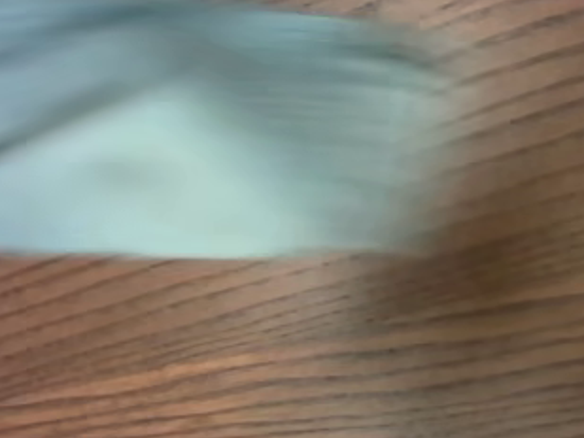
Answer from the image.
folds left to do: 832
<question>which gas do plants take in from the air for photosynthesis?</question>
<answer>carbon dioxide</answer>
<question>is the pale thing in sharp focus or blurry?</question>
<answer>it's blurry.</answer>
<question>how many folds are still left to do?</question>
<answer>there are 832 folds left to do.</answer>
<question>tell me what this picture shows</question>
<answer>a smeared, pale blue-green thing that looks like cloth is lying on a brown wood-grain surface.</answer>
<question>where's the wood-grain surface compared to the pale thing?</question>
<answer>underneath it</answer>
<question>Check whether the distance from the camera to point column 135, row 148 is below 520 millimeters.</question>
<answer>yep</answer>
